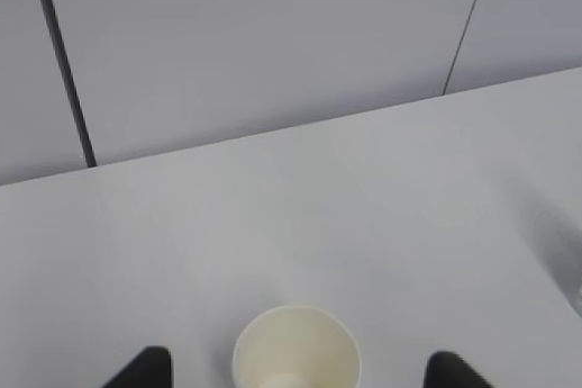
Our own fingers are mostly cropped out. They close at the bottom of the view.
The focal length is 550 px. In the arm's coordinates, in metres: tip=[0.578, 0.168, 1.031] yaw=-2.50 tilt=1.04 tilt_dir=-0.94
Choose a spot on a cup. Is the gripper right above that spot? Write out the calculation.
Cup: at (296, 373)
Going straight down, the gripper lands: below the picture
Gap right in the picture ≈ 0.005 m
Gap up in the picture ≈ 0.112 m
Picture right, in the arm's axes = (cos(yaw), sin(yaw)) = (cos(-2.50), sin(-2.50)) = (-0.801, -0.598)
Picture up, in the arm's axes = (-sin(yaw), cos(yaw)) = (0.598, -0.801)
Move = gap right · picture right + gap up · picture up = 0.005 · (-0.801, -0.598) + 0.112 · (0.598, -0.801) = (0.063, -0.093) m
Goal = tip + move = (0.578, 0.168) + (0.063, -0.093) = (0.641, 0.075) m
Length of the move = √(0.063² + (-0.093)²) = 0.112 m
Lined up (within 0.02 m)? 0.112 ≥ 0.02, so no
